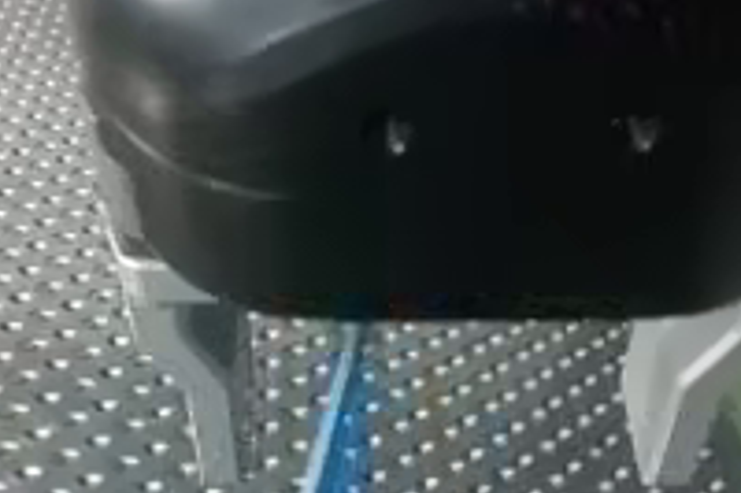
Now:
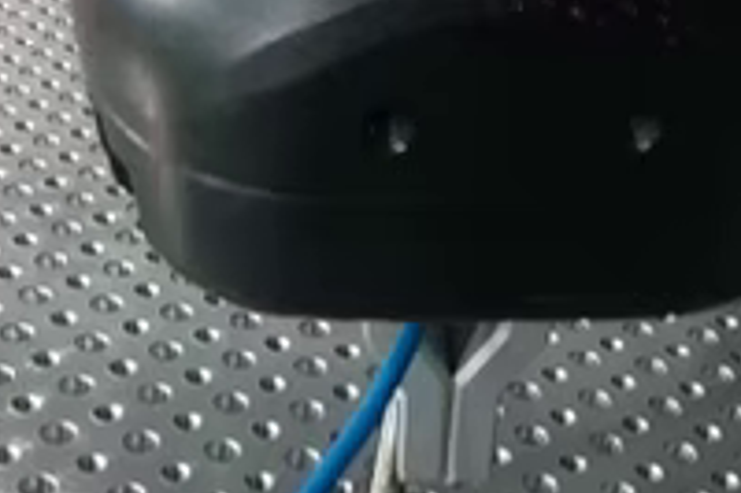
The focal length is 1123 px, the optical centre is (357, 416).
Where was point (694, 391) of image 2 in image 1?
[523, 462]
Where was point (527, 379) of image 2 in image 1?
[401, 452]
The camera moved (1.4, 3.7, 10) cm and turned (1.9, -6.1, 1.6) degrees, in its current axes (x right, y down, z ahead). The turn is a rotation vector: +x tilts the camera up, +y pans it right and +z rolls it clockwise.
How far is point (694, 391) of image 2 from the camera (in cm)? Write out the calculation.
Same point in image 1: (523, 462)
Lens distortion: small
With the camera's turn undone = (523, 462) rotated by (-1.9, 6.1, -1.6) degrees = (650, 494)
Shift in y = 494 - 391 = 103 px
Pixels from centre = 494 - 416 = 78 px
Depth = (focal length · move down - pixels from centre · move ahead) / shift = (1123 · 3.7 - 78 · 10) / 103 = (4155.1 - 780) / 103 = 3375.1 / 103 = 32.8 cm
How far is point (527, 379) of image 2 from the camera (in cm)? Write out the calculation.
Same point in image 1: (401, 452)
Lens distortion: small
With the camera's turn undone = (401, 452) rotated by (-1.9, 6.1, -1.6) degrees = (523, 487)
Shift in y = 487 - 379 = 108 px
Pixels from centre = 487 - 416 = 71 px
Depth = (focal length · move down - pixels from centre · move ahead) / shift = (1123 · 3.7 - 71 · 10) / 108 = (4155.1 - 710) / 108 = 3445.1 / 108 = 31.9 cm
